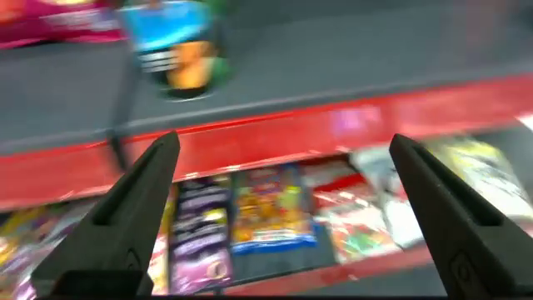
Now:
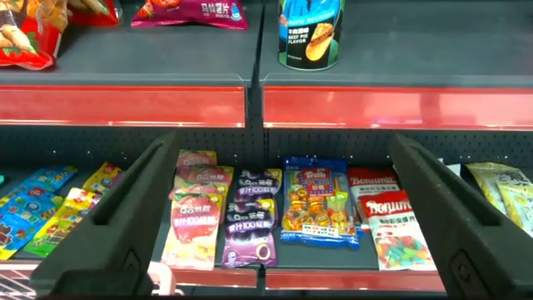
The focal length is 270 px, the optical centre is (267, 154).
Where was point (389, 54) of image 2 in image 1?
[291, 59]
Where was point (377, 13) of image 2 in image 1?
out of view
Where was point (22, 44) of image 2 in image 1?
out of view
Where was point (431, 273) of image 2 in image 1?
[389, 255]
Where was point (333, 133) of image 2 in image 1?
hidden
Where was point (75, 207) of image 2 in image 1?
out of view
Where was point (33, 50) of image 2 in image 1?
out of view
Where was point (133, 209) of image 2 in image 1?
on the gripper
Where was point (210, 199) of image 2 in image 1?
hidden
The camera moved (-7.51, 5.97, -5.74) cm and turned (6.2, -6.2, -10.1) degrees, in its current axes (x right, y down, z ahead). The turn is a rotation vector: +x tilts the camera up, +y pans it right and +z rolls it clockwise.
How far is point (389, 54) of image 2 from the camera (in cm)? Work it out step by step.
In image 1: (291, 59)
Lens distortion: small
Without the rotation = (291, 59) rotated by (-6.2, 6.2, 10.1) degrees = (333, 97)
Shift in x = 333 - 389 = -56 px
Pixels from centre = 333 - 267 = 66 px
Depth = (focal length × move right - pixels from centre × move ahead) / shift = (270 × (-7.51) - 66 × (-5.74)) / (-56) = (-2027.7 - (-378.84)) / (-56) = -1648.86 / (-56) = 29.4 cm
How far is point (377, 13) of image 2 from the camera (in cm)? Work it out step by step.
In image 1: out of view, so can't triangulate
Estimated depth ≈ 41.7 cm
